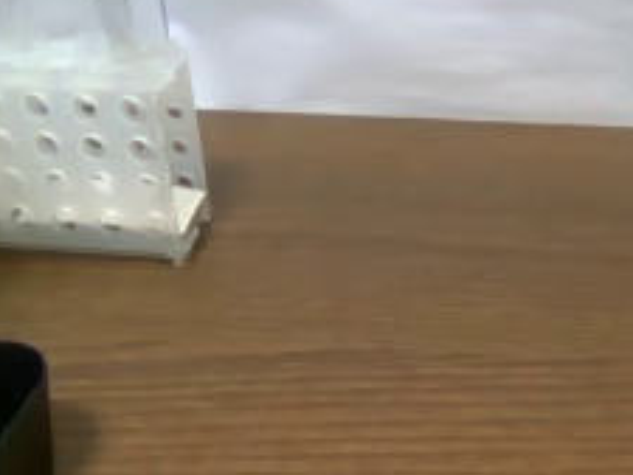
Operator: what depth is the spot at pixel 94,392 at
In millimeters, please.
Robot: 387
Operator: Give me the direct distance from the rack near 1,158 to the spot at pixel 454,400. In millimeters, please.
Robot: 248
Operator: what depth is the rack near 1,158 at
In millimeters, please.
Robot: 472
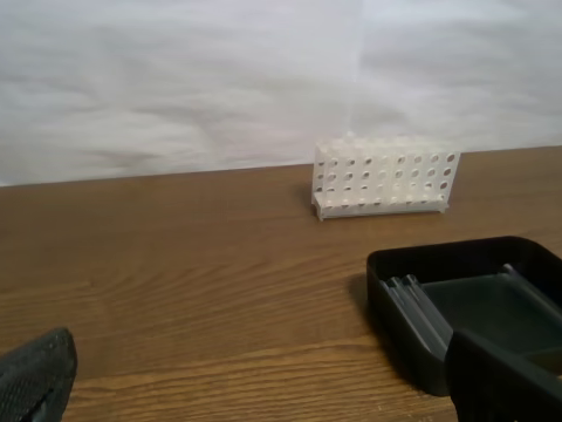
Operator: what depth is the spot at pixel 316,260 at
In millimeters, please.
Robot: 425
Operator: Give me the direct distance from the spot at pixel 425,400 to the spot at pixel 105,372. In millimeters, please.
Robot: 243
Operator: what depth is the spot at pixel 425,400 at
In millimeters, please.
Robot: 281
